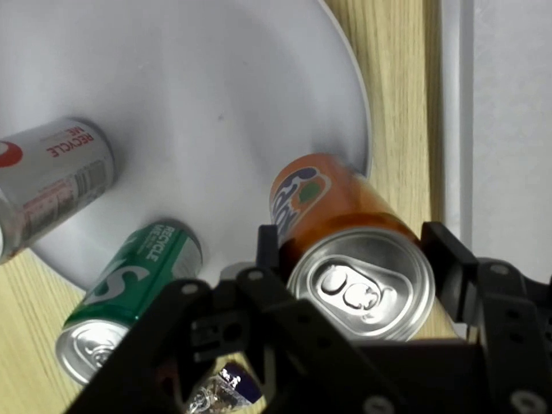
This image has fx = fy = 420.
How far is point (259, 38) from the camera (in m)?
0.245
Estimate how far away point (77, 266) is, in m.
0.317
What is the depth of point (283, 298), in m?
0.107
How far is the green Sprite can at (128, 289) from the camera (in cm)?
25.2
